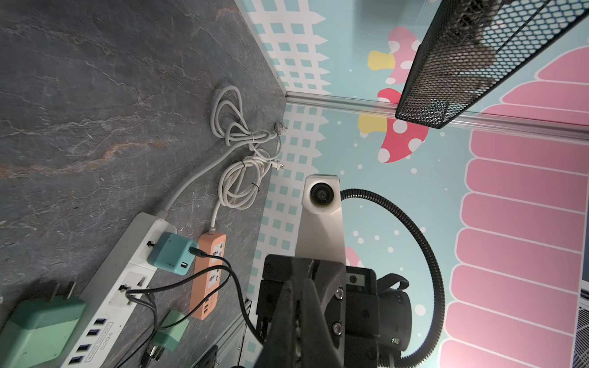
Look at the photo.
> how much left or right till im lined up with the plugged-in teal adapter at 170,257
(Unit: cm) Use signs: + is left.
16
> How far away along the pointing direction is the white power strip at 125,269 from the gripper fingertips? (Unit: cm)
11
> What lateral offset separates the white power strip at 125,269 from the gripper's fingertips? (Unit: cm) Use signs: + is left.
20
> Robot, how far forward along the gripper's pointing direction is the plugged-in teal adapter at 170,257 from your fingertips? (Unit: cm)
13
